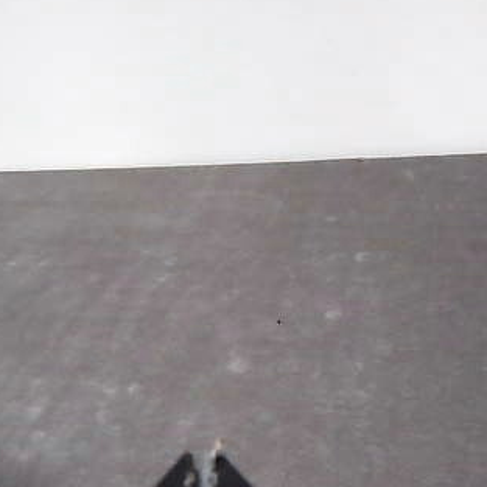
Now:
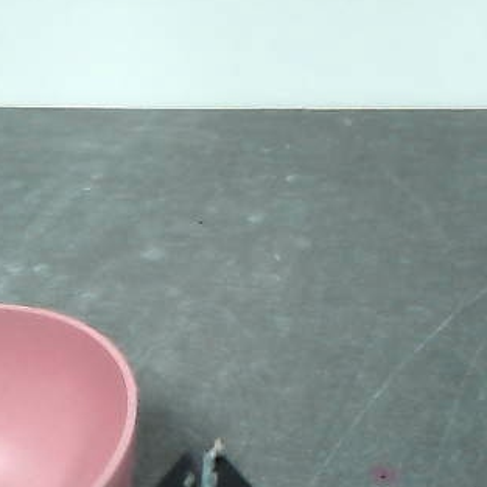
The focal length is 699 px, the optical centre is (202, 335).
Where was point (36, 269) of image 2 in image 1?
[130, 390]
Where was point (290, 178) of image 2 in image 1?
[360, 256]
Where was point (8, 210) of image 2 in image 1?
[92, 312]
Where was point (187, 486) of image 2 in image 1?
on the gripper
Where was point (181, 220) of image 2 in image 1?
[259, 319]
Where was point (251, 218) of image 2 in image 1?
[328, 314]
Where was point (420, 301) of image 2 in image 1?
out of view
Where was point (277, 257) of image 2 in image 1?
[360, 367]
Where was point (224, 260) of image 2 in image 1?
[309, 372]
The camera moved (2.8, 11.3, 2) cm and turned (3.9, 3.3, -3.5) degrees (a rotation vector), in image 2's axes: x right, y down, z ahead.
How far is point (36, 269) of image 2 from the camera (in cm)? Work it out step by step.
Same point in image 1: (130, 390)
Lens distortion: small
With the camera's turn undone = (130, 390) rotated by (-3.9, -3.3, 3.5) degrees = (84, 433)
Shift in y = 433 - 269 = 164 px
Pixels from centre = 433 - 335 = 98 px
Depth = (focal length * move down - pixels from centre * move ahead) / shift = (699 * 11.3 - 98 * 2) / 164 = (7898.7 - 196) / 164 = 7702.7 / 164 = 47.0 cm
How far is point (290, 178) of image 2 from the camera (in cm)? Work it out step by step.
Same point in image 1: (360, 256)
Lens distortion: small
With the camera's turn undone = (360, 256) rotated by (-3.9, -3.3, 3.5) degrees = (321, 313)
Shift in y = 313 - 178 = 135 px
Pixels from centre = 313 - 335 = -22 px
Depth = (focal length * move down - pixels from centre * move ahead) / shift = (699 * 11.3 - (-22) * 2) / 135 = (7898.7 - (-44)) / 135 = 7942.7 / 135 = 58.8 cm
